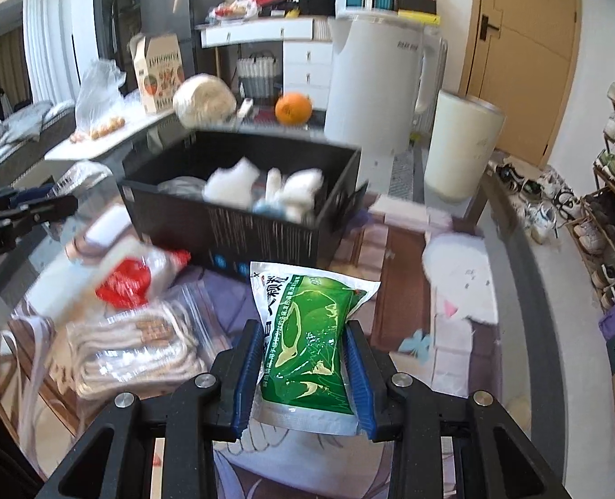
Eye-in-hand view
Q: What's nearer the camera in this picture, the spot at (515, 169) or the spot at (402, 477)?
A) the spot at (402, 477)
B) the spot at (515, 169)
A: A
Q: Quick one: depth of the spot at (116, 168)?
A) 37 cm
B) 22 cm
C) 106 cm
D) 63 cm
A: A
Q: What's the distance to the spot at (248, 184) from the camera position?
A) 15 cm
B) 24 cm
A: B
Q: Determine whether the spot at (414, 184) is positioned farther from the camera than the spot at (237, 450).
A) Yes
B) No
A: A
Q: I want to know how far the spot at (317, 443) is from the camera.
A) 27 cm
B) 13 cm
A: B
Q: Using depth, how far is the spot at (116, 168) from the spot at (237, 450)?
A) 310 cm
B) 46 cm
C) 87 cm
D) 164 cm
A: B
